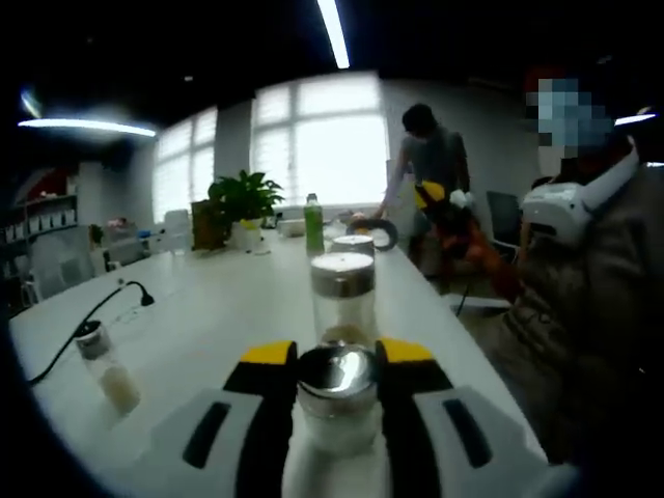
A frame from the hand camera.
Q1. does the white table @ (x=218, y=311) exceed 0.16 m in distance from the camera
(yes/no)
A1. yes

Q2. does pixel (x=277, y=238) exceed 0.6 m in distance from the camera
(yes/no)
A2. yes

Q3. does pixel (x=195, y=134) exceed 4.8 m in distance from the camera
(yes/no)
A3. no

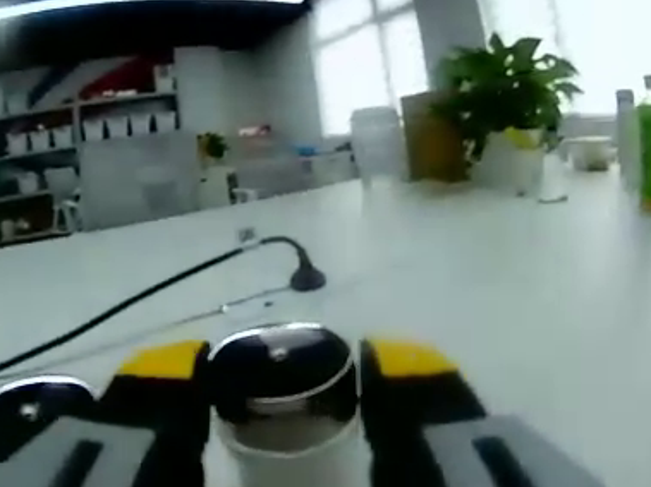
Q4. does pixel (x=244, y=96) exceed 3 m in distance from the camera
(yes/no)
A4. yes

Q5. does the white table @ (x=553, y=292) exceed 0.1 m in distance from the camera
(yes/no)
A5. yes

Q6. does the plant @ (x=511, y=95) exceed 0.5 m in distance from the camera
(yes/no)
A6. yes

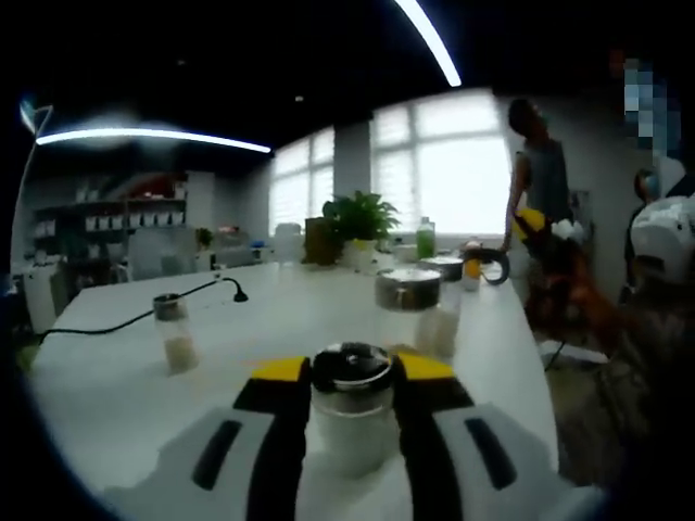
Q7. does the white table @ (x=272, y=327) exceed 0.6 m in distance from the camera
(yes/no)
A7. no

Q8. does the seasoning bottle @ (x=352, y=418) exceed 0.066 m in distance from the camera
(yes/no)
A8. yes

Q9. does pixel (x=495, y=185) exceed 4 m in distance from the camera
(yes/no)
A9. no

